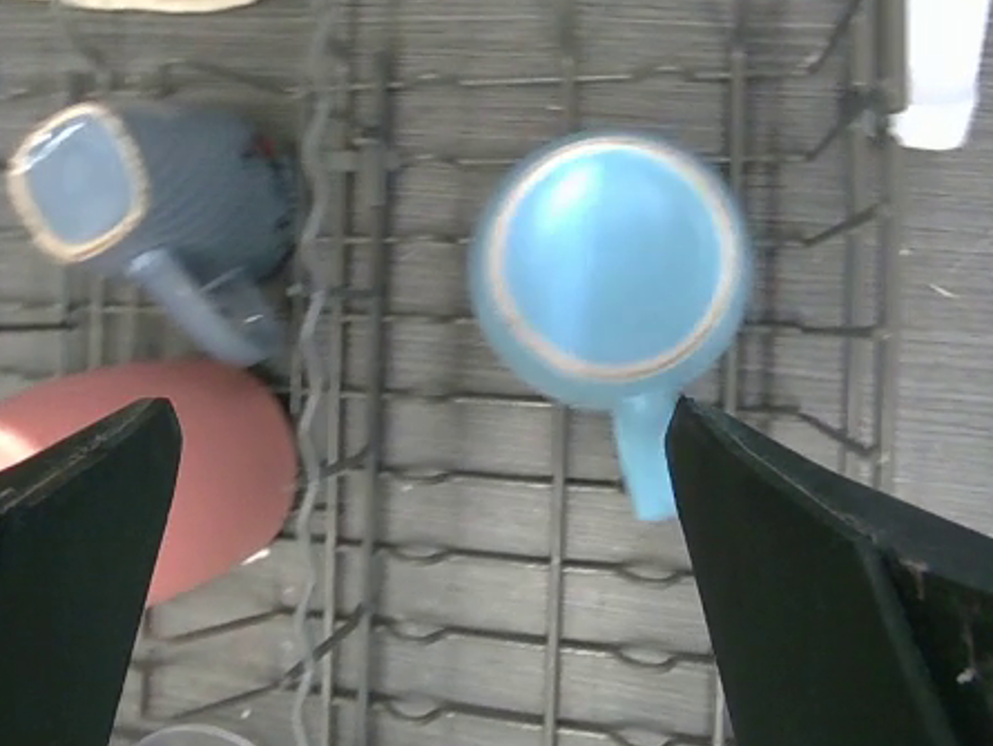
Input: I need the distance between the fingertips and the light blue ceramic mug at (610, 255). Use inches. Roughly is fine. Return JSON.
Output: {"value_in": 3}
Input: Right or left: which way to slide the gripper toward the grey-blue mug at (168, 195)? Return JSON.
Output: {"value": "left"}
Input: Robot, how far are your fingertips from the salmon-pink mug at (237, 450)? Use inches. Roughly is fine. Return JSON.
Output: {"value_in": 6}
